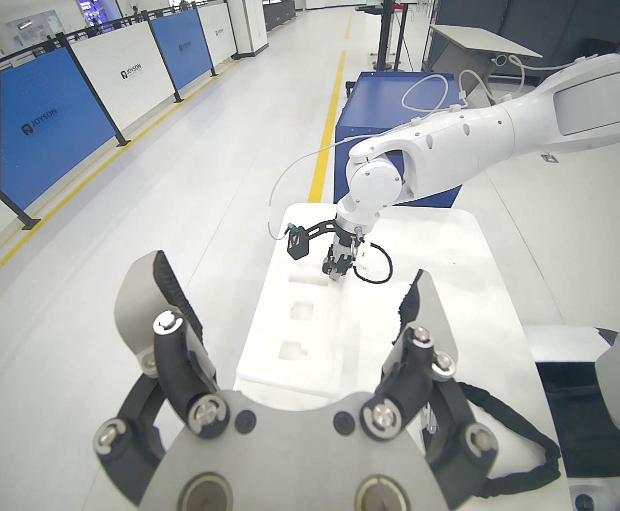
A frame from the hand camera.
Would you say the tray near (326,352) sits under 30 centimeters away from the camera? Answer: no
Please determine whether the spot at pixel (329,342) is closer to the camera than the spot at pixel (357,33). Answer: yes
How far does the spot at pixel (461,416) lie from the point of view of this shot in cm? Answer: approx. 7 centimeters
What depth does the camera see the spot at pixel (344,9) at in cm? Answer: approx. 670 centimeters
